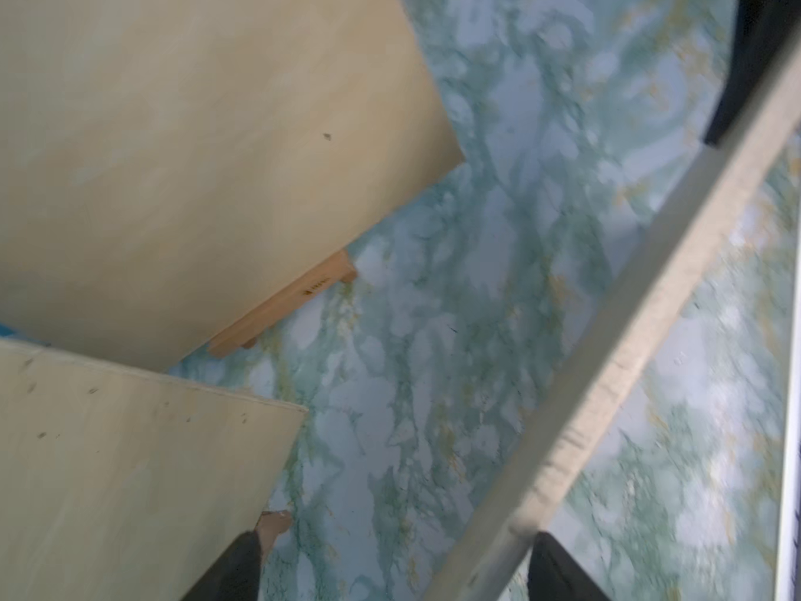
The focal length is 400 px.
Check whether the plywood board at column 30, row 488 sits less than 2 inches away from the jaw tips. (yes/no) No
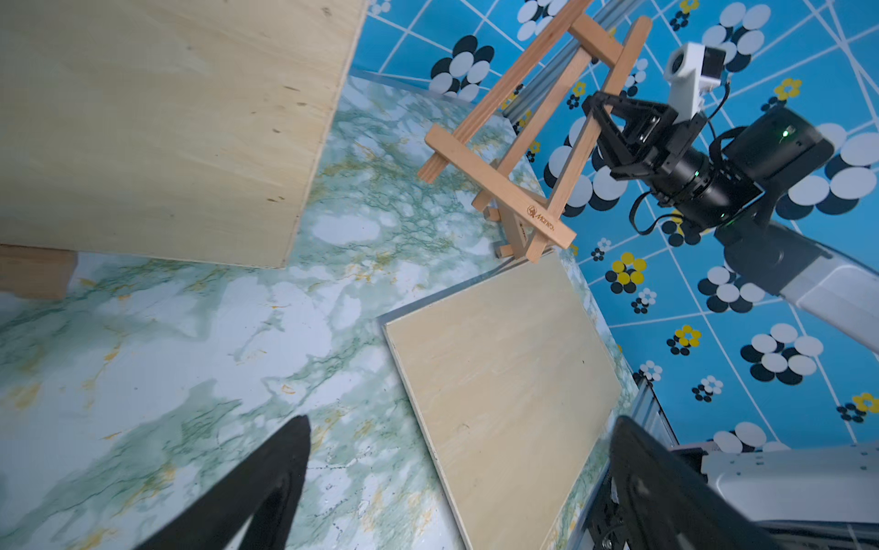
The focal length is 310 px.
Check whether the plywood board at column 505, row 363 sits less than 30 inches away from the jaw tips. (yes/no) Yes
